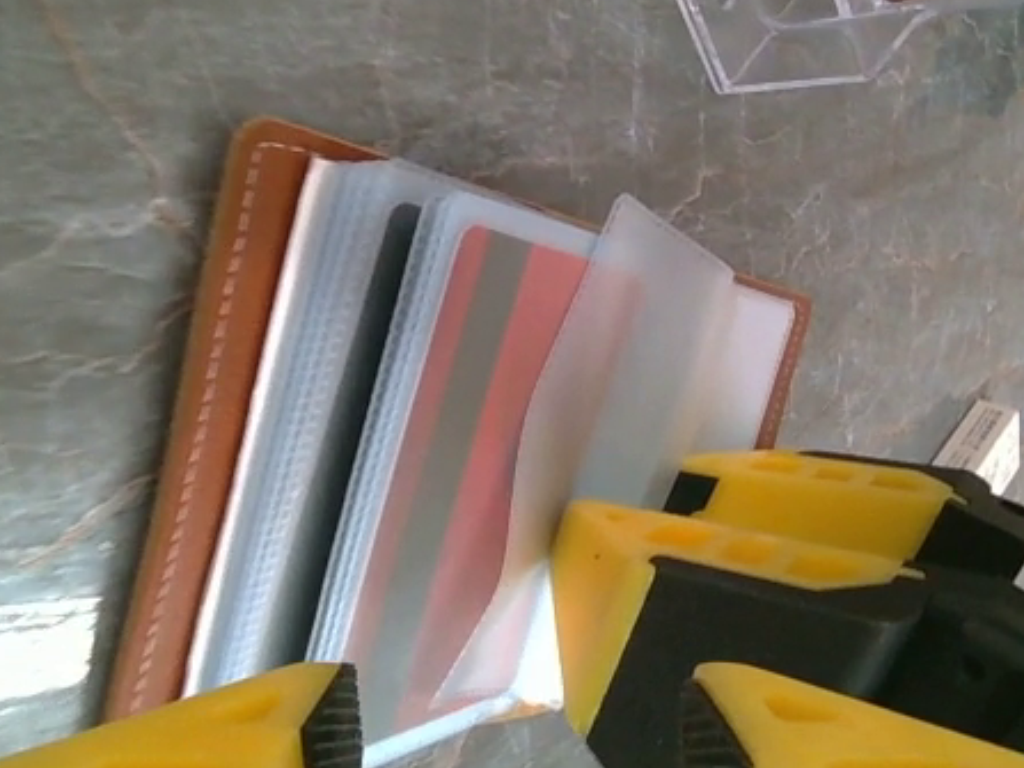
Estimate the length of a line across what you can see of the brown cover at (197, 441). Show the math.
Physical span ≈ 8.5 cm
Opposite edges: (110, 681), (311, 132)
Span in pixels = √((311 − 110)² + (681 − 132)²) = 585 px
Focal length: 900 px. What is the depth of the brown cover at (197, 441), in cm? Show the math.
Depth = focal length × physical span / span in pixels = 900 × 8.5 / 585 = 13.1 cm
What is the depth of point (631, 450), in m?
0.186
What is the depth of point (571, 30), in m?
0.160
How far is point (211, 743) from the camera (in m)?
0.071
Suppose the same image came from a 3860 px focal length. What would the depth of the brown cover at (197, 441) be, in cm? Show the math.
Depth = focal length × physical span / span in pixels = 3860 × 8.5 / 585 = 56.1 cm
